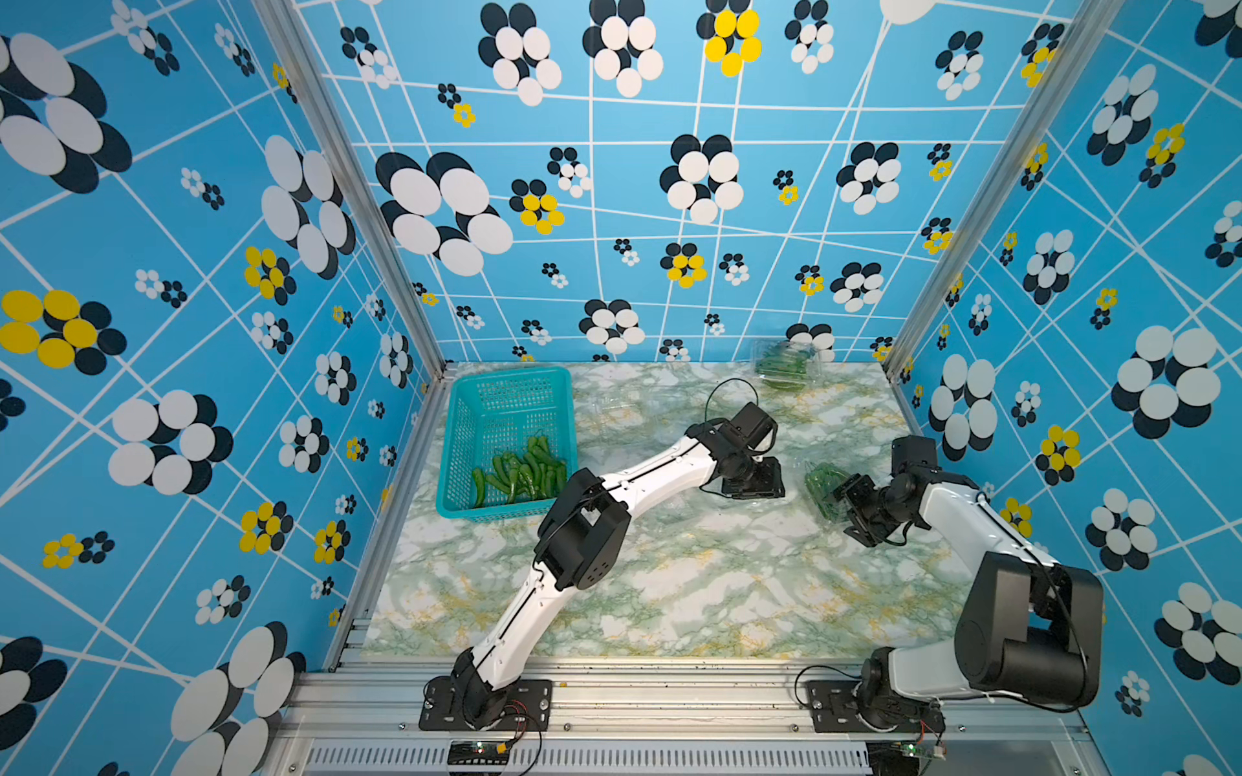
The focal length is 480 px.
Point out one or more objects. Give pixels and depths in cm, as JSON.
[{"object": "green peppers in basket", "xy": [510, 474], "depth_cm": 96.8}, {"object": "teal plastic basket", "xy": [506, 427], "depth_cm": 111.2}]
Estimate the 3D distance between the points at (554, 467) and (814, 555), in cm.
54.3
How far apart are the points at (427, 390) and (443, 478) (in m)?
0.416
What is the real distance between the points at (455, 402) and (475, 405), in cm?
5.6
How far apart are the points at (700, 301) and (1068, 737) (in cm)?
99.3
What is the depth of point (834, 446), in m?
1.079
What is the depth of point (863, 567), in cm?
89.9
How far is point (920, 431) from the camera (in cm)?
115.5
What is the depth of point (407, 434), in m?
1.149
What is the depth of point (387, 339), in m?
1.052
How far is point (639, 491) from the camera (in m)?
0.597
